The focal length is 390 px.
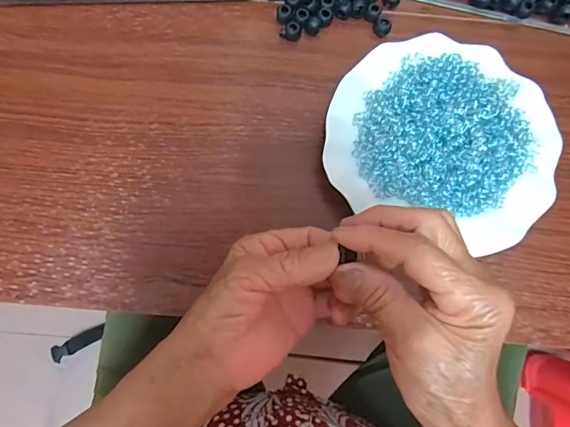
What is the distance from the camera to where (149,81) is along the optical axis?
1.117 ft

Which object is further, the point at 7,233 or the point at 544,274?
the point at 544,274

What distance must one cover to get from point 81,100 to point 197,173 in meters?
0.124

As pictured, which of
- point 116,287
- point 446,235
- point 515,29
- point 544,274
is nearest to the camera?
point 446,235

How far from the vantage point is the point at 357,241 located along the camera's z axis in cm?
21.9

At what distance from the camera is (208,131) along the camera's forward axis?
0.334 m

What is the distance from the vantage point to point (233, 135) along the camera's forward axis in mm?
336

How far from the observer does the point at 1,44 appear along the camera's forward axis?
33.5 centimetres

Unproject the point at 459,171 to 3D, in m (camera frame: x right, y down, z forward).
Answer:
(0.135, -0.033, 0.313)

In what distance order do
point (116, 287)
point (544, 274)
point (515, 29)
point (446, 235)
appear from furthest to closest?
point (515, 29)
point (544, 274)
point (116, 287)
point (446, 235)

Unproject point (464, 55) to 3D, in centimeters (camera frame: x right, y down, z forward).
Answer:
(15.2, -13.6, 33.7)

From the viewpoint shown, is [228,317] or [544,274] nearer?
[228,317]

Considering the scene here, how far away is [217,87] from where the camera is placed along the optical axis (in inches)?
13.51

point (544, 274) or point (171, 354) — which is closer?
point (171, 354)

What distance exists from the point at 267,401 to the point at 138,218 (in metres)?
0.200

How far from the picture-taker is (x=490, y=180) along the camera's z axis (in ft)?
1.034

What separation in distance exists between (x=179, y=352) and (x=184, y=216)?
11.8cm

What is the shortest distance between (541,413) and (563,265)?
2.155 ft

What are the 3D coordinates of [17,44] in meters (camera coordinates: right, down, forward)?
(-0.243, -0.153, 0.336)

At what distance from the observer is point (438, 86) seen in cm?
32.4

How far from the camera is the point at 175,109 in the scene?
1.102ft

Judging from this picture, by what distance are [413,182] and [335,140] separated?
7.1 cm

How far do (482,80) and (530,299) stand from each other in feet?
0.607
